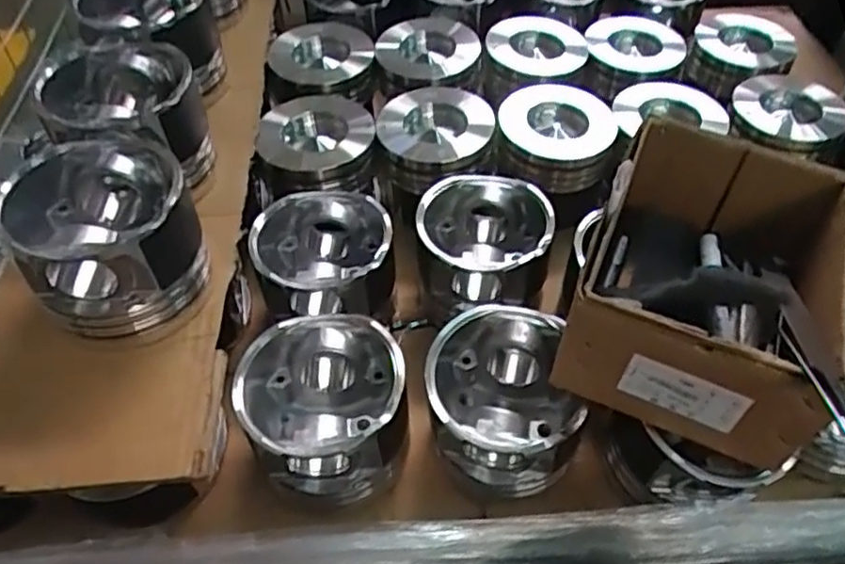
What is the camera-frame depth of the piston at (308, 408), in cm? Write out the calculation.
Opposite edges: (325, 314), (326, 504)
True span across the line of sight ≈ 13.4 cm
Apparent span = √((326 − 325)² + (504 − 314)²) = 190 px
Focal length ≈ 690 px
Depth = focal length × true span ÷ apparent span = 690 × 13.4 ÷ 190 = 48.7 cm
